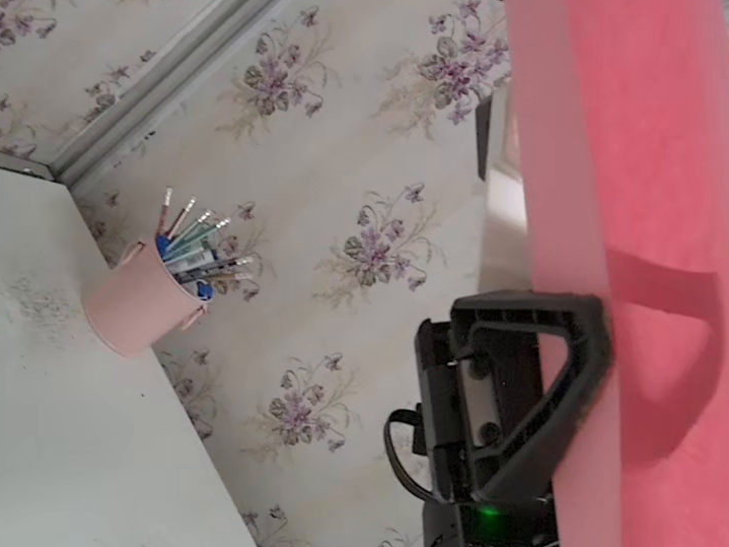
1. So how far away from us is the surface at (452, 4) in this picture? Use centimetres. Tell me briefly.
Maybe 83.1 cm.
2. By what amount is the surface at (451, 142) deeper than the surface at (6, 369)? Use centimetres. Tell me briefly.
Approximately 20.8 cm.
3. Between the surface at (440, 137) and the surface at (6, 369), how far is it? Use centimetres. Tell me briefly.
About 51.9 cm.
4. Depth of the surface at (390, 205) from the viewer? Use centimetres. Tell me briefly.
Estimated at 83.9 cm.
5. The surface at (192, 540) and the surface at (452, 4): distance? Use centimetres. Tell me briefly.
Roughly 62.9 cm in a straight line.
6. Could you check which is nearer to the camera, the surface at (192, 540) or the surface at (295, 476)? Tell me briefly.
The surface at (192, 540) sits closer.
